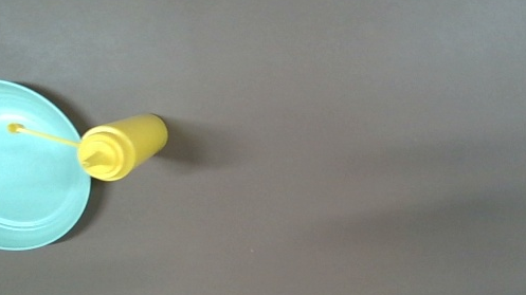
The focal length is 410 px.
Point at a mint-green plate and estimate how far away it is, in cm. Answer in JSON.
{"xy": [14, 190], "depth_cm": 48.8}
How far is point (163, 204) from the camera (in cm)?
50.3
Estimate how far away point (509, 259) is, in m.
0.533
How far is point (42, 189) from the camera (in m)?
0.488
